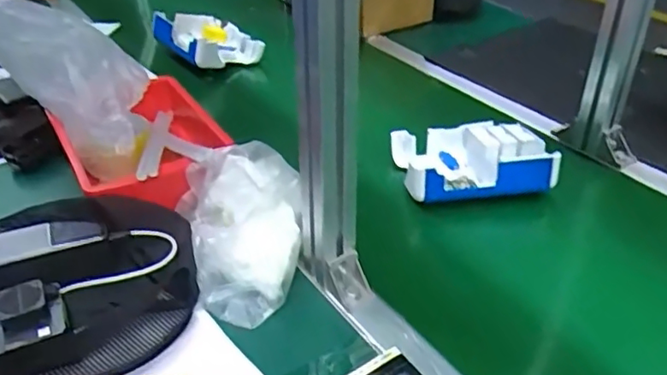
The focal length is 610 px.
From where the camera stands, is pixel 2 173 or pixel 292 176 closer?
pixel 292 176

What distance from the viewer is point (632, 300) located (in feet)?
2.464

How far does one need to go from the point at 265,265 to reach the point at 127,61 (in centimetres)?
35.0

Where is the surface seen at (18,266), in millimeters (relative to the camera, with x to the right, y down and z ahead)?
(-314, 79, 606)

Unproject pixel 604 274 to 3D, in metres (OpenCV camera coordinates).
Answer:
(0.340, 0.109, 0.763)

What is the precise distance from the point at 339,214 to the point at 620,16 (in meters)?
0.418

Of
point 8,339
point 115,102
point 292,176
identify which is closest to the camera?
point 8,339

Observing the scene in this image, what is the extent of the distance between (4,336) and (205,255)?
191mm

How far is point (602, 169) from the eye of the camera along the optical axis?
0.803m

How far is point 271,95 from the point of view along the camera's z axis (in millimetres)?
1095

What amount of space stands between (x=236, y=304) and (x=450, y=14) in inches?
34.21

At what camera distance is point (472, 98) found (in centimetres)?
110.8

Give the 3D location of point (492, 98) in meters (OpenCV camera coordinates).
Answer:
(0.285, -0.161, 1.091)

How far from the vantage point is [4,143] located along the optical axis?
0.867 meters

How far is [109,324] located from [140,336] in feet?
0.108

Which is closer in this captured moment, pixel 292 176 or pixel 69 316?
pixel 69 316

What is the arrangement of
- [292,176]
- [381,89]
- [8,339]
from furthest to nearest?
[381,89] > [292,176] > [8,339]

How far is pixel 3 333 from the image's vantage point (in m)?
0.544

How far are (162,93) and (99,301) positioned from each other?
0.335 metres

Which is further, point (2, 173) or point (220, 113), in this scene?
point (220, 113)

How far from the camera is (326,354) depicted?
567 millimetres

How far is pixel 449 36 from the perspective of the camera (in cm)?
131.0

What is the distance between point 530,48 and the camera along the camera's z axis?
1.091m
